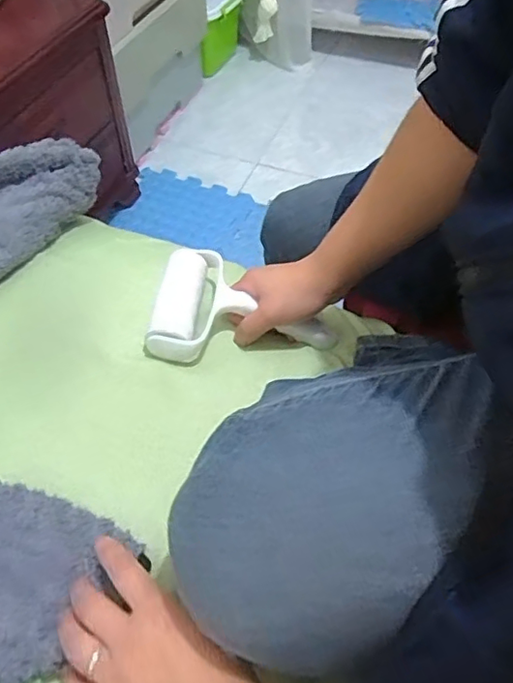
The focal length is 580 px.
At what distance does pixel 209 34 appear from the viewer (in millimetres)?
1455

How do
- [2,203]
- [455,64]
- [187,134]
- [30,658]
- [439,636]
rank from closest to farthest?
[439,636], [455,64], [30,658], [2,203], [187,134]

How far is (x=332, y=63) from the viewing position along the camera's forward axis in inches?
65.87

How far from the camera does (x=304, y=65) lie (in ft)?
5.448

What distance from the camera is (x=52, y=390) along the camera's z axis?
1.664ft

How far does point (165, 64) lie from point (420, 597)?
51.63 inches

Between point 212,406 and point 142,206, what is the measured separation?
89.5cm

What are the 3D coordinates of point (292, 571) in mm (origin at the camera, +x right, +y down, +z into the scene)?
(16, 111, 304)

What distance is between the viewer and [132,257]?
0.607 metres

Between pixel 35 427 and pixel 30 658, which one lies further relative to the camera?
pixel 35 427

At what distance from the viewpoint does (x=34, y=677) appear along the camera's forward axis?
0.394 m

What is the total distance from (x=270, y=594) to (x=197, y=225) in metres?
1.070

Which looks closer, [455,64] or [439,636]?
[439,636]

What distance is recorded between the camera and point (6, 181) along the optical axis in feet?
1.955

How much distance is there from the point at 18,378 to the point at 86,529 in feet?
0.501

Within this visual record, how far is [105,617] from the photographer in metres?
0.378

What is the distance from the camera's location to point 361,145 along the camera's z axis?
4.736 ft

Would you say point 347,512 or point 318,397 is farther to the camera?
point 318,397

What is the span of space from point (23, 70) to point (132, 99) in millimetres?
428

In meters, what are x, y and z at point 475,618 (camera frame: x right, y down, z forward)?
(0.100, 0.126, 0.297)

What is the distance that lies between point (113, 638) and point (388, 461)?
0.198m

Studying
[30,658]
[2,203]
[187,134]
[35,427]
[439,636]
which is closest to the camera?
[439,636]

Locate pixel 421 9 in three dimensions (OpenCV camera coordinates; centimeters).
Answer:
(46.0, -94.1, 157.4)
